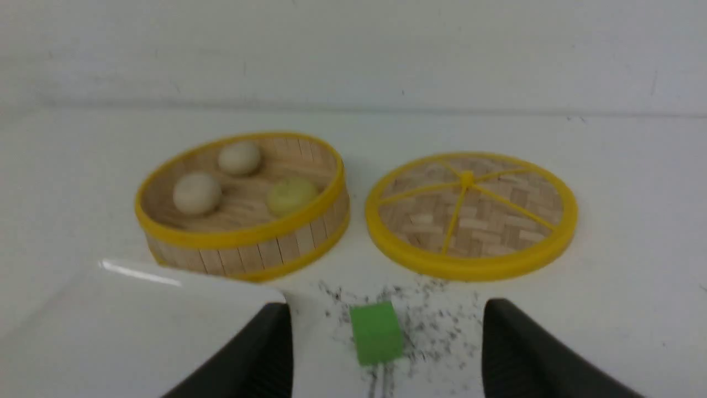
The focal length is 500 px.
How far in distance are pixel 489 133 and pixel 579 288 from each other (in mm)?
314

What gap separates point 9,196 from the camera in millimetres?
667

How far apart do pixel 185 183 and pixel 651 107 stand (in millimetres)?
621

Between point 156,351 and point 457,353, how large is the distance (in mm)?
249

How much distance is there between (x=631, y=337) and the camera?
1.315 feet

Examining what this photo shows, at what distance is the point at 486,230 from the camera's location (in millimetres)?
488

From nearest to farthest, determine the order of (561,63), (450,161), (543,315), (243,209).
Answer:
(543,315), (243,209), (450,161), (561,63)

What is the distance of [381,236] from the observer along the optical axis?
51.3 centimetres

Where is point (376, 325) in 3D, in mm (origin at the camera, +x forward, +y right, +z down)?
(389, 10, 91)

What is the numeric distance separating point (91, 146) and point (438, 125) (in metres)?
0.53

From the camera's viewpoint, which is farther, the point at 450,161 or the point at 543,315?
the point at 450,161

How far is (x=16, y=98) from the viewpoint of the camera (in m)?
1.01

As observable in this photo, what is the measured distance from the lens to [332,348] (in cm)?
41.8

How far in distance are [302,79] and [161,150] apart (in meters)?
0.25

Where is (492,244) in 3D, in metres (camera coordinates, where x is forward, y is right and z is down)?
(0.477, 0.122, 0.034)

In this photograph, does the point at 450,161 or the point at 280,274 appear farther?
the point at 450,161

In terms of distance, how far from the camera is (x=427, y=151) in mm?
682

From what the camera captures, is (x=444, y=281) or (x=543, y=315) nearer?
(x=543, y=315)

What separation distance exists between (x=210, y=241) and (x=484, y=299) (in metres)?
0.25

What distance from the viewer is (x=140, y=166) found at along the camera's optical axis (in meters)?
0.71

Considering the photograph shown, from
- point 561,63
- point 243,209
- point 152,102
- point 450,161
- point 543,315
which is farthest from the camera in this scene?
point 152,102

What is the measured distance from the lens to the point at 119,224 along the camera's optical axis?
1.933 ft

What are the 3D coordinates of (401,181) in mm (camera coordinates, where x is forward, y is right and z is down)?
(586, 44, -32)
